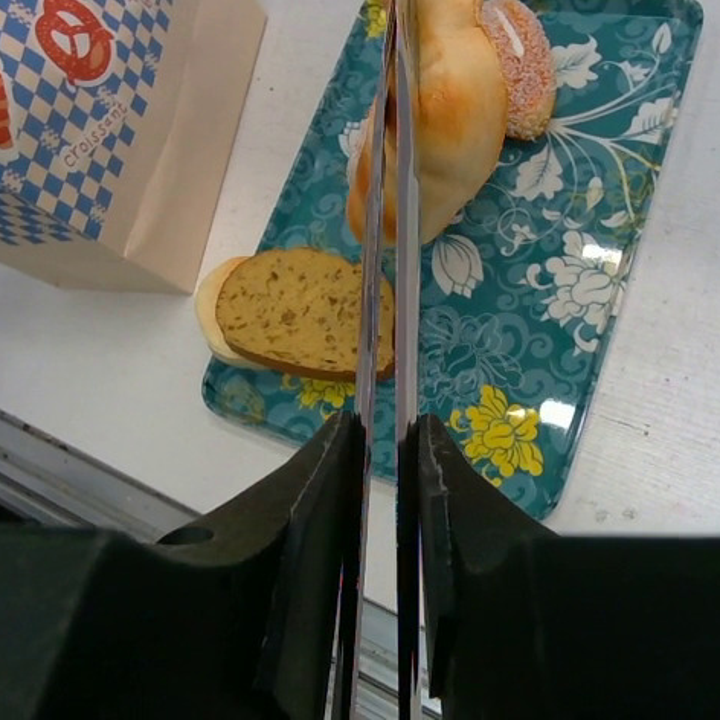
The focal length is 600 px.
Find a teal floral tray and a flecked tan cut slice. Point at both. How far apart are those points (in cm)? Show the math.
Teal floral tray: at (523, 278), depth ≈ 39.7 cm
Flecked tan cut slice: at (286, 301), depth ≈ 37.6 cm
Offset in the image plane ≈ 15.4 cm
Depth offset = 39.7 - 37.6 = 2.1 cm
Straight-line distance = sqrt(offset in the image plane^2 + depth offset^2) = sqrt(15.4^2 + 2.1^2) = 15.5 cm
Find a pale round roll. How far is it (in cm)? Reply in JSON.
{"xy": [517, 34], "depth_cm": 39.1}
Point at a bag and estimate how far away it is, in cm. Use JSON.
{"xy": [83, 106], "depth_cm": 36.9}
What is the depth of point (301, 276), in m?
0.38
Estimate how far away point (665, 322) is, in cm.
36.5
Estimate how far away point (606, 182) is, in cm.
39.8
